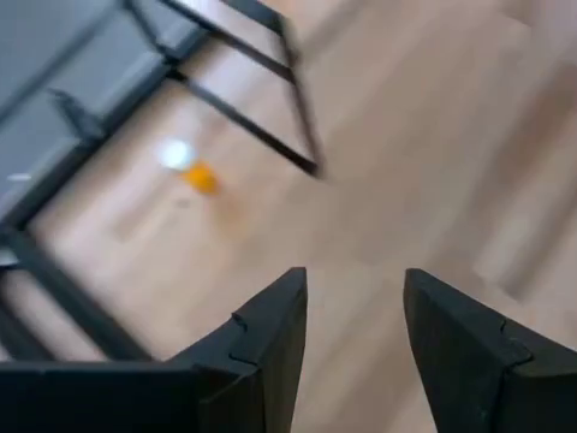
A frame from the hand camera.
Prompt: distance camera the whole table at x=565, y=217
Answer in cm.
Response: 31.4

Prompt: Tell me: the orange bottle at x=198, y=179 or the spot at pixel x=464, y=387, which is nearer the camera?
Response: spot at pixel x=464, y=387

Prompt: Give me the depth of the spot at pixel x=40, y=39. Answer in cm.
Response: 50.5

